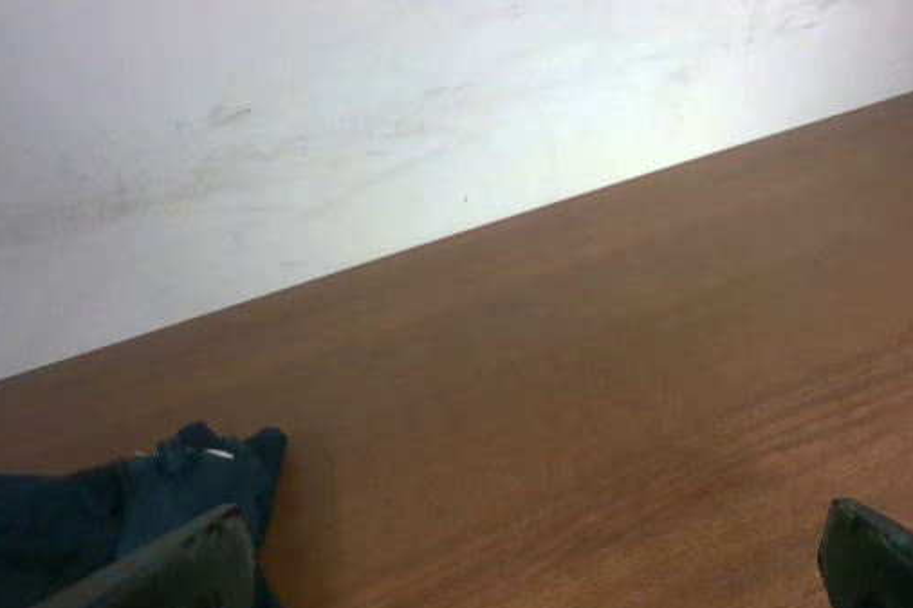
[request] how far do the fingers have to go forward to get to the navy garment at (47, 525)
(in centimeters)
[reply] 15.9
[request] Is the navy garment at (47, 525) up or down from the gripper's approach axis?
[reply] down
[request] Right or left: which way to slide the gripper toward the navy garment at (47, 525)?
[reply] left
